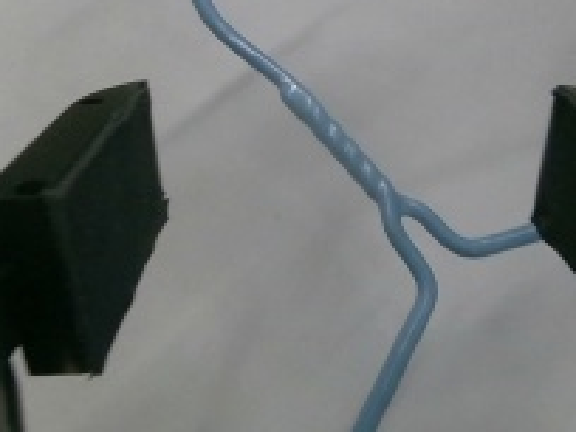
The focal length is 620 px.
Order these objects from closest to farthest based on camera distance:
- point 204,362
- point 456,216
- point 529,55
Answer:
point 204,362 → point 456,216 → point 529,55

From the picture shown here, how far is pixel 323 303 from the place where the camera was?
172mm

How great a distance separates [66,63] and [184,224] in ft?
0.214

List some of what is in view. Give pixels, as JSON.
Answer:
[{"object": "blue hanger", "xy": [360, 176]}]

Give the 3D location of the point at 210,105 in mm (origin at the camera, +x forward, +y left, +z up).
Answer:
(190, 24, 34)

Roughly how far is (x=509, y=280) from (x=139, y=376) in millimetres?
107

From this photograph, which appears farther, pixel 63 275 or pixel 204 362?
pixel 204 362

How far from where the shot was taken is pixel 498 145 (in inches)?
7.67

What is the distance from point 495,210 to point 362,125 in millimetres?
49

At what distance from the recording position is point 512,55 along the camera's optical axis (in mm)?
208

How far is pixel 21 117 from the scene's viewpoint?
18.3cm

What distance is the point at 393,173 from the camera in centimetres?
18.8

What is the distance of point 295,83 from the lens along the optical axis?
7.61 inches

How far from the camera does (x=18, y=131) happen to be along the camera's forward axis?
0.595 feet

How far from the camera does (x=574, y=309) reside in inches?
6.99

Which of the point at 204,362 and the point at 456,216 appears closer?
the point at 204,362

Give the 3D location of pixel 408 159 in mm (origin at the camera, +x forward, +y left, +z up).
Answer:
(190, -38, 18)

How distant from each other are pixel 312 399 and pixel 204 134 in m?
0.083
